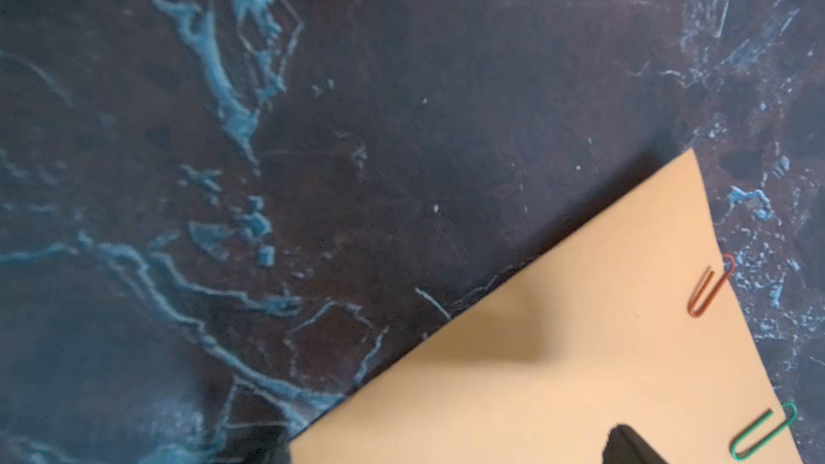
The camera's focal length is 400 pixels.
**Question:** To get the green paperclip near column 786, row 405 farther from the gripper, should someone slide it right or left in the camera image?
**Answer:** Right.

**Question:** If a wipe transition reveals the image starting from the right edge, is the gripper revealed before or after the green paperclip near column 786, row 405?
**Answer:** After.

